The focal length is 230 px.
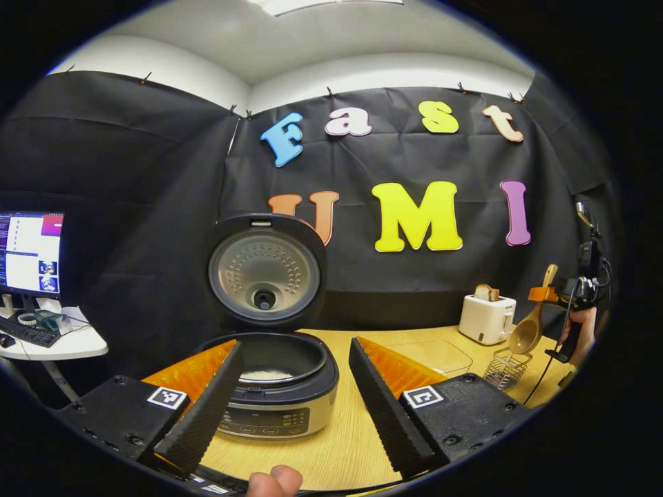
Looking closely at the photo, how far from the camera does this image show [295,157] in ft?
3.034

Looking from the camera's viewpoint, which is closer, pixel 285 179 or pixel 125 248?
pixel 125 248

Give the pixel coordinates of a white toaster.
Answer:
(486, 317)

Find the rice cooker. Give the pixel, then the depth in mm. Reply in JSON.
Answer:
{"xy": [275, 407], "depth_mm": 156}

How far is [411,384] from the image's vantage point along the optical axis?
8.1cm

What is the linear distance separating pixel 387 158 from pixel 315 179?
0.320 m

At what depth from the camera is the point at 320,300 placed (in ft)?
1.207

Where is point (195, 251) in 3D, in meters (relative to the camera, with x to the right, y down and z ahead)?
(-0.616, 0.015, 0.859)

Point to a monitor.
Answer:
[23,252]

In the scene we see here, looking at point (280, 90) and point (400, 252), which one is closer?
point (400, 252)

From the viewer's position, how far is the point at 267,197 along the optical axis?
95.2cm

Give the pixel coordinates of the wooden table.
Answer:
(344, 442)

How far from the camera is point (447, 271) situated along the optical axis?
2.278 feet

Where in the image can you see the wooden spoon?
[529, 330]

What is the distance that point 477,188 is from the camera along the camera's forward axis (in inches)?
25.85

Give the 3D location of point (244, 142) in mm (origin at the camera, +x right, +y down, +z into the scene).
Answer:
(-468, -684, 1022)

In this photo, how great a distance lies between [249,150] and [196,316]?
1007mm

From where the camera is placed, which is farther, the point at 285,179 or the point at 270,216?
the point at 285,179

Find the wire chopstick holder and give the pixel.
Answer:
[506, 369]

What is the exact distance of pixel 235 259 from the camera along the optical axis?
0.327 metres

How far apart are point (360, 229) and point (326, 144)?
1.548 ft

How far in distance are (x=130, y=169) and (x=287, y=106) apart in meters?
0.899

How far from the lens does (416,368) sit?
0.095 meters
